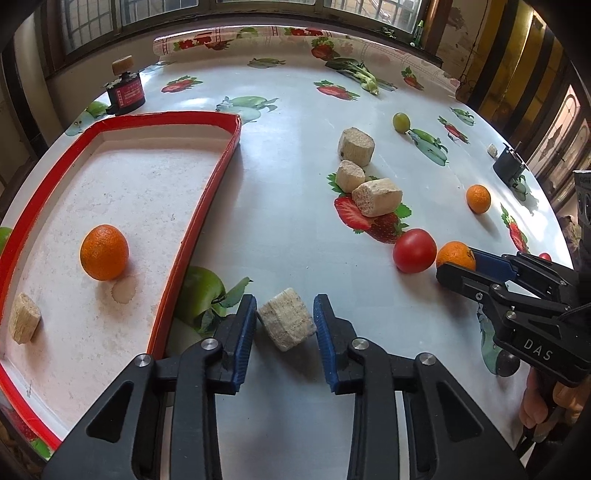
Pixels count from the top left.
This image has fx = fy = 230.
How far would I have to move to get from the red-rimmed tray located at 204,205 to the beige cut chunk located at 287,319 in a straight line?
(1) 60 millimetres (2) 86 millimetres
2
State how much farther from the camera the surface at 236,143 is than the surface at 208,306.
(1) 138 millimetres (2) 67 millimetres
2
What's the camera depth reading for the red-rimmed tray located at 204,205?
(1) 136 millimetres (2) 93 millimetres
1
Find the depth of the surface at 308,115.
(1) 250 millimetres (2) 151 millimetres (3) 416 millimetres (4) 91 millimetres
1
